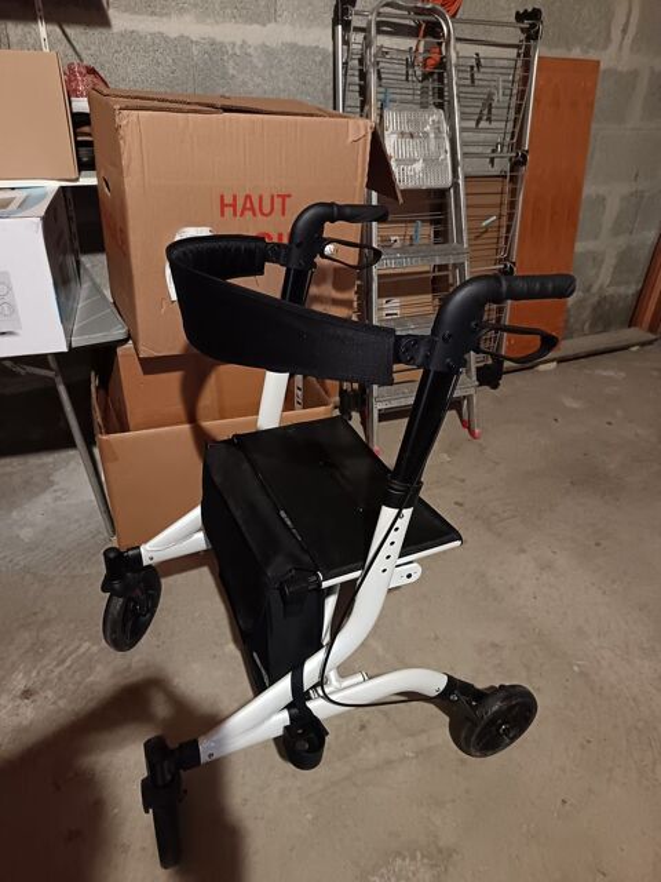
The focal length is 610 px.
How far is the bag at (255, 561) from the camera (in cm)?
112.7
